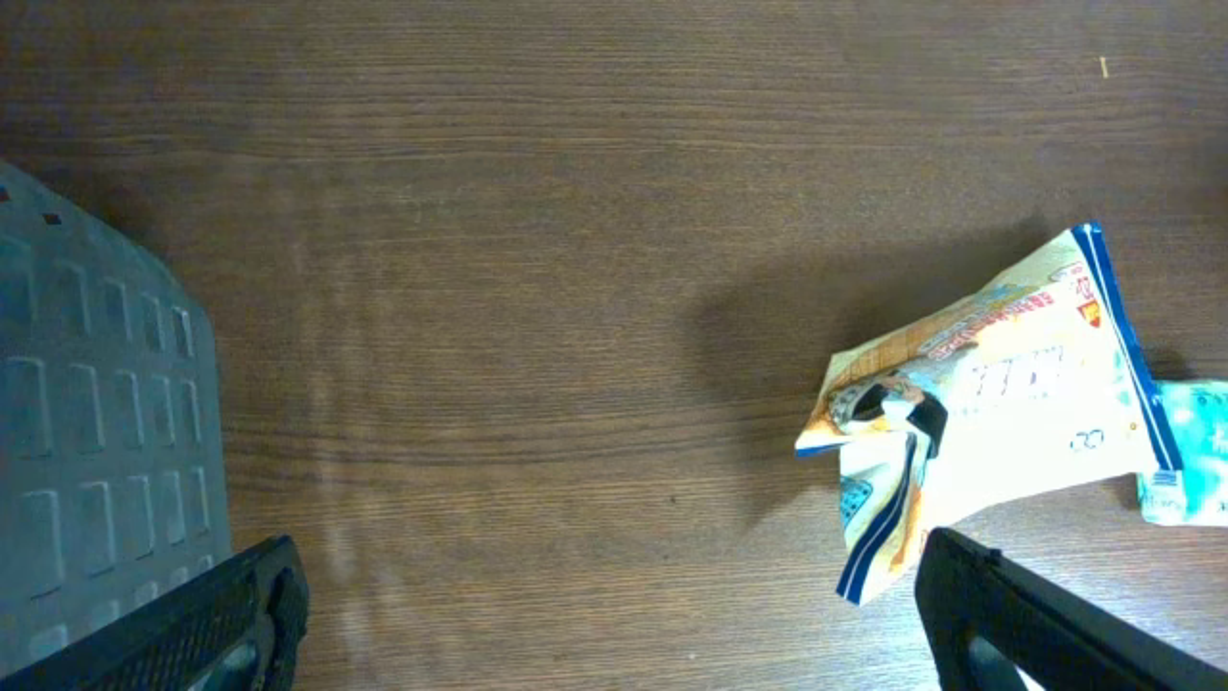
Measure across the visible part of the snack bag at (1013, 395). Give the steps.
True size ≈ 16.8 cm
Edge pixels: (840, 468), (1136, 344)
Size in pixels = sqrt((1136 - 840)^2 + (468 - 344)^2) = 321 px
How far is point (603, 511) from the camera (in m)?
0.32
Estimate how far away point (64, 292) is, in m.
0.20
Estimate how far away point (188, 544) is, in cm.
25.9
